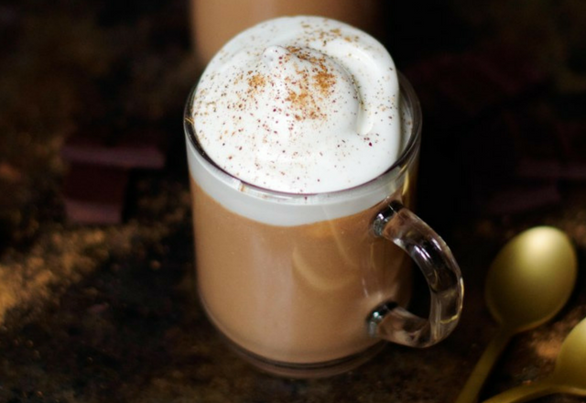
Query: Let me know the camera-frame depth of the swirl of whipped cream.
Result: 46.3 centimeters.
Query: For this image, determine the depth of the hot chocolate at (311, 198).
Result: 45.4 centimeters.
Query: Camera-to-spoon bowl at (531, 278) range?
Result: 52.7 centimeters.
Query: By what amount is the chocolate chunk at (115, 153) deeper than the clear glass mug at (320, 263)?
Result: 9.2 centimeters.
